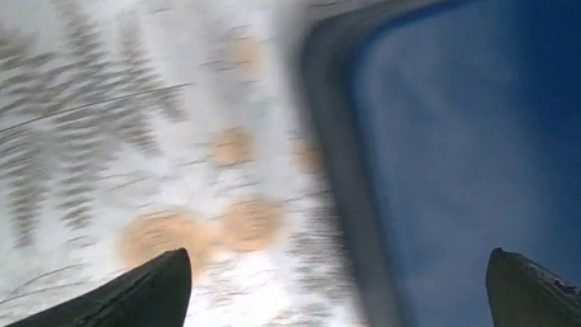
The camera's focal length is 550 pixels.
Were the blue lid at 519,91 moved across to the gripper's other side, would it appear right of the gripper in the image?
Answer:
No
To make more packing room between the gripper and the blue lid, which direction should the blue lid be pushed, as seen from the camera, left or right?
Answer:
Right
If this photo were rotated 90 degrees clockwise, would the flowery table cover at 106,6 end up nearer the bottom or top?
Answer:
Top
